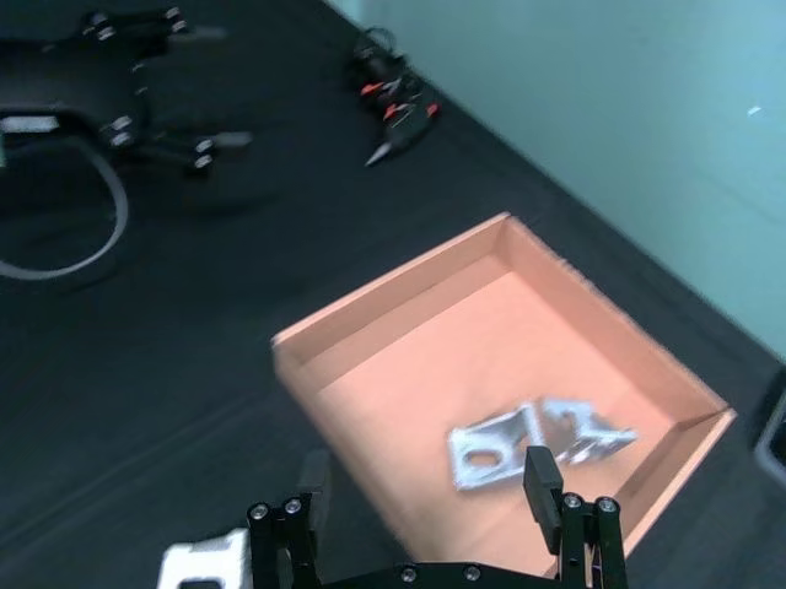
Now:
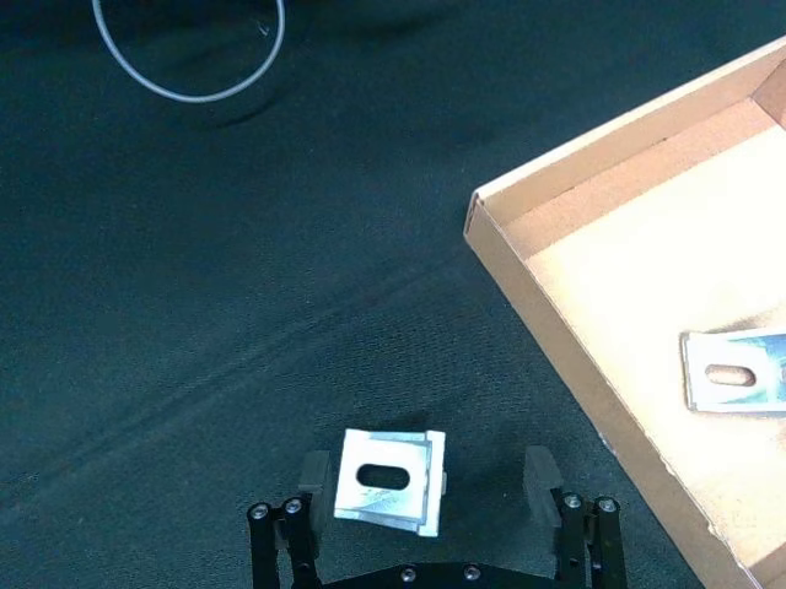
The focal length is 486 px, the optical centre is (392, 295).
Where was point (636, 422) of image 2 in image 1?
[395, 503]
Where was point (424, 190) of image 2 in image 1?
[244, 336]
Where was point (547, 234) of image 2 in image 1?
[343, 364]
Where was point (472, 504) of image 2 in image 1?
out of view
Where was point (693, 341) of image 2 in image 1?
[455, 435]
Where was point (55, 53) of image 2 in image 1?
out of view
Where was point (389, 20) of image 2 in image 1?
[219, 203]
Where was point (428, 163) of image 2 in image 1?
[248, 314]
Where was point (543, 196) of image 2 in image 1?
[337, 335]
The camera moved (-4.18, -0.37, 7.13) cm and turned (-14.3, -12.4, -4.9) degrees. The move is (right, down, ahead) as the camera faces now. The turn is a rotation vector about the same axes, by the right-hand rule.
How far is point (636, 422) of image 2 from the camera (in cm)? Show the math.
Same point in image 1: (395, 503)
Lens distortion: small
Corrected for the turn = (395, 503) rotated by (14.3, 12.4, 4.9) degrees = (486, 377)
Parallax in x = 486 - 636 = -150 px
Pixels from centre = 486 - 392 = 94 px
Depth = (focal length × move right - pixels from centre × move ahead) / parallax = (486 × (-4.18) - 94 × 7.13) / (-150) = (-2031.48 - 670.22) / (-150) = -2701.7 / (-150) = 18.0 cm
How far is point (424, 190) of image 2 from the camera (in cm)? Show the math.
Same point in image 1: (244, 336)
Lens distortion: small
Corrected for the turn = (244, 336) rotated by (14.3, 12.4, 4.9) degrees = (355, 206)
Parallax in x = 355 - 424 = -69 px
Pixels from centre = 355 - 392 = -37 px
Depth = (focal length × move right - pixels from centre × move ahead) / parallax = (486 × (-4.18) - (-37) × 7.13) / (-69) = (-2031.48 - (-263.81)) / (-69) = -1767.67 / (-69) = 25.6 cm
